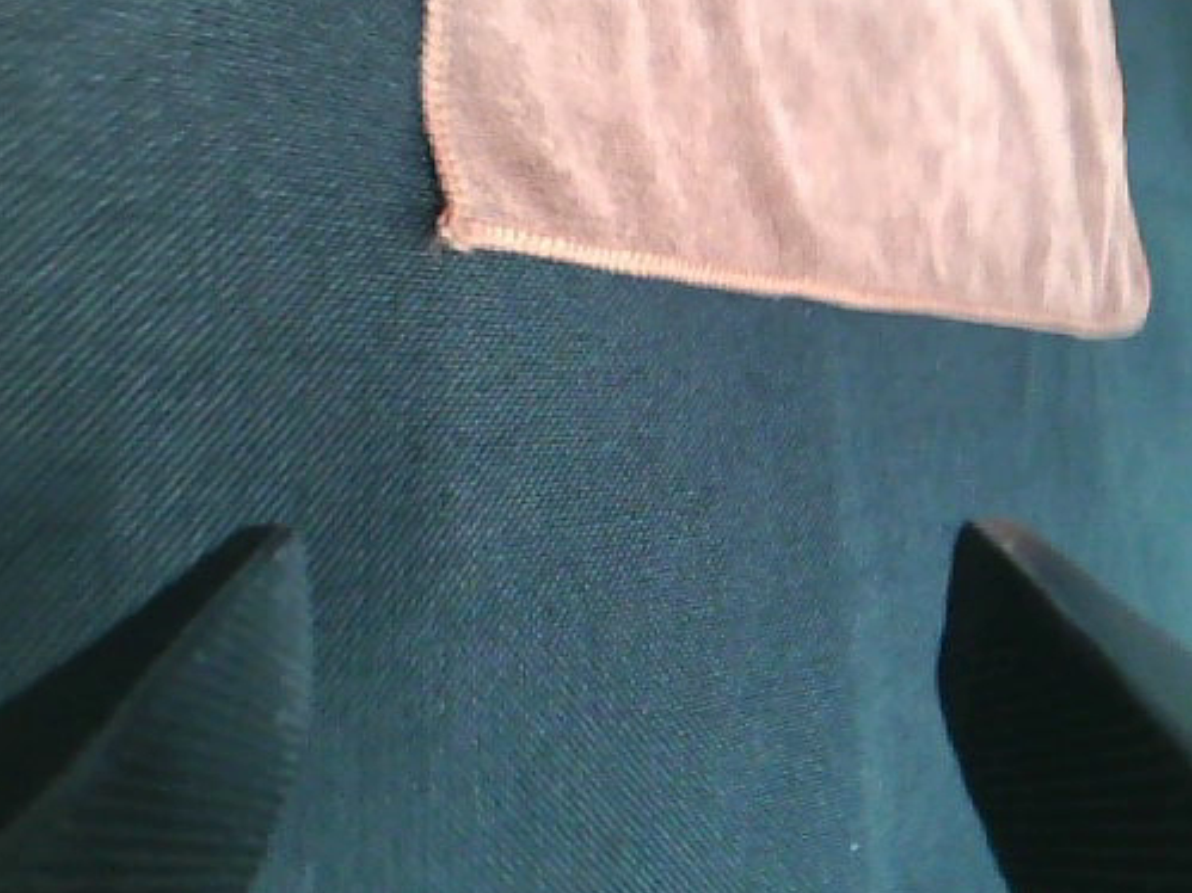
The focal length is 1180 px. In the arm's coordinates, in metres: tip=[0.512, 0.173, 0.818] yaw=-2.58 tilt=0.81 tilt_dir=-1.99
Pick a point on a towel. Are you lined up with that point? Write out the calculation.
Towel: pixel (772, 41)
Spot straight below the gripper: (213, 508)
Offset right in the image ≈ 0.155 m
Offset up in the image ≈ 0.111 m
Image right, in the arm's axes = (cos(yaw), sin(yaw)) = (cos(-2.58), sin(-2.58)) = (-0.846, -0.533)
Image up, in the arm's axes = (-sin(yaw), cos(yaw)) = (0.533, -0.846)
Move = offset right · image right + offset up · image up = 0.155 · (-0.846, -0.533) + 0.111 · (0.533, -0.846) = (-0.072, -0.177) m
Goal = tip + move = (0.512, 0.173) + (-0.072, -0.177) = (0.440, -0.004) m
Length of the move = √((-0.072)² + (-0.177)²) = 0.191 m
Lined up (within 0.02 m)? 0.191 ≥ 0.02, so no
